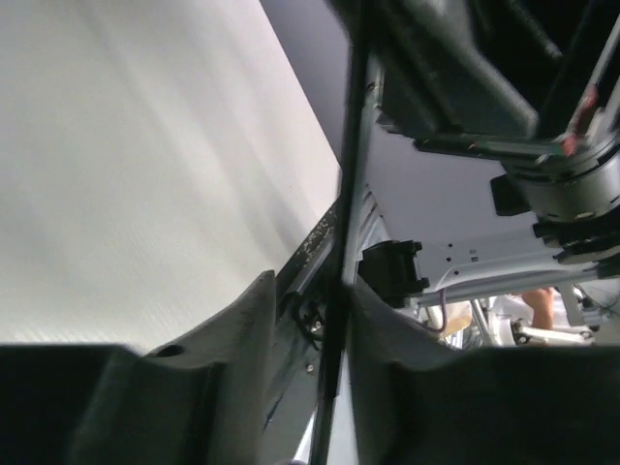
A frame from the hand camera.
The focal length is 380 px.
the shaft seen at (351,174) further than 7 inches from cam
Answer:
no
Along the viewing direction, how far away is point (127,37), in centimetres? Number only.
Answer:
39.1
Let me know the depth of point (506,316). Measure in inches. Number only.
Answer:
55.6
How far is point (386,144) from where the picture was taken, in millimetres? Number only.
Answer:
762
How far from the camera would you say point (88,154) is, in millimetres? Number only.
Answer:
323
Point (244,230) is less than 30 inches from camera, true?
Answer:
yes
